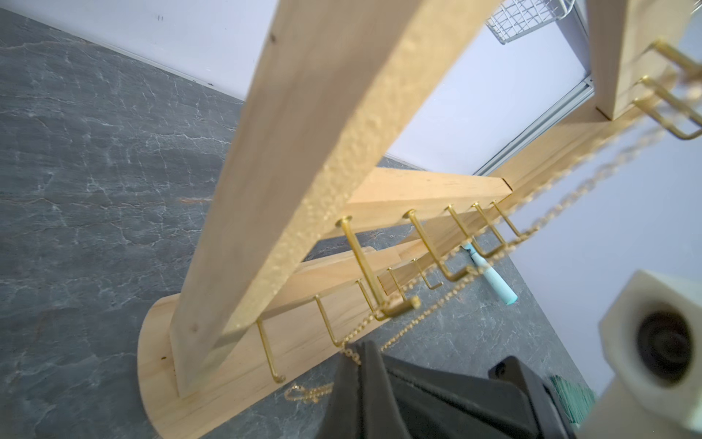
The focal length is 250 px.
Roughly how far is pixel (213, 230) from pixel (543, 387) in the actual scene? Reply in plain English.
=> Taking depth into account, pixel (213, 230) and pixel (543, 387) are 15.8 centimeters apart.
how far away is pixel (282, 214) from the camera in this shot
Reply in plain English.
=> The estimated depth of pixel (282, 214) from the camera is 5.4 centimeters.
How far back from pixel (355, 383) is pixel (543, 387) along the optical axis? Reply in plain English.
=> The camera's distance to pixel (543, 387) is greater than its distance to pixel (355, 383) by 4.5 centimeters.
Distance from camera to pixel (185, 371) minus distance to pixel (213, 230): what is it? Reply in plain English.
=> From the viewpoint, pixel (185, 371) is farther than pixel (213, 230) by approximately 6.3 centimeters.
